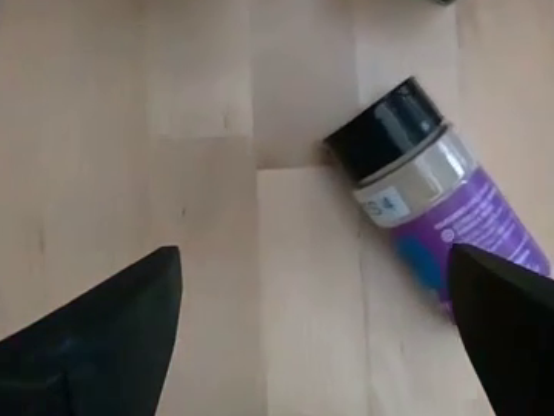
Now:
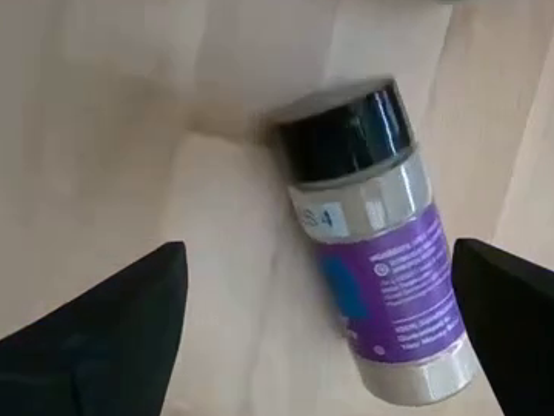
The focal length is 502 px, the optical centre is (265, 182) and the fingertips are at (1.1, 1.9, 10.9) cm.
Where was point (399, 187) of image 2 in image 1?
[441, 159]
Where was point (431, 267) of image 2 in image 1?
[495, 222]
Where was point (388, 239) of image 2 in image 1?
[446, 206]
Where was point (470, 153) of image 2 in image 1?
[512, 122]
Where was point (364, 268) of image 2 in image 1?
[432, 238]
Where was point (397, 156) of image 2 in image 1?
[432, 135]
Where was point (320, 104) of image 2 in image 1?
[357, 113]
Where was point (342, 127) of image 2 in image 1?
[376, 124]
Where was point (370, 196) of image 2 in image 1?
[417, 173]
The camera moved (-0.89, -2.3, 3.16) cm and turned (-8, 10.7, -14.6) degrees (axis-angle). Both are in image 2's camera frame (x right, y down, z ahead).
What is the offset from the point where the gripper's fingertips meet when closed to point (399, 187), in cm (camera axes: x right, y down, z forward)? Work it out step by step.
Match in image 1: (441, 159)
Lens distortion: small
Without the rotation = (441, 159) rotated by (8, -10.7, 14.6) degrees = (352, 123)
Parallax in y = 123 - 187 = -64 px
Pixels from centre = 123 - 182 = -59 px
Depth = (focal length × move down - pixels from centre × move ahead) / parallax = (502 × (-2.3) - (-59) × 3.16) / (-64) = (-1154.6 - (-186.44)) / (-64) = -968.16 / (-64) = 15.1 cm
Right of the camera = (x - centre x) × depth / focal length = (399 - 265) × 15.1 / 502 = 4.0 cm
Down from the camera = (y - centre y) × depth / focal length = (187 - 182) × 15.1 / 502 = 0.2 cm
Offset = (right, down, depth) - fingertips = (4.0, 0.2, 15.1) - (1.1, 1.9, 10.9) = (2.9, -1.7, 4.2) cm
Would the fingertips close on that exact spot? no
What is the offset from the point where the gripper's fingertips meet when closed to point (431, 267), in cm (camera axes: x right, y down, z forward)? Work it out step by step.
Match in image 1: (495, 222)
Lens distortion: small
Without the rotation = (495, 222) rotated by (8, -10.7, 14.6) degrees = (381, 193)
Parallax in y = 193 - 267 = -74 px
Pixels from centre = 193 - 182 = 11 px
Depth = (focal length × move down - pixels from centre × move ahead) / parallax = (502 × (-2.3) - 11 × 3.16) / (-74) = (-1154.6 - 34.76) / (-74) = -1189.36 / (-74) = 16.1 cm
Right of the camera = (x - centre x) × depth / focal length = (431 - 265) × 16.1 / 502 = 5.3 cm
Down from the camera = (y - centre y) × depth / focal length = (267 - 182) × 16.1 / 502 = 2.7 cm
Offset = (right, down, depth) - fingertips = (5.3, 2.7, 16.1) - (1.1, 1.9, 10.9) = (4.2, 0.8, 5.2) cm
Would the fingertips close on that exact spot? no
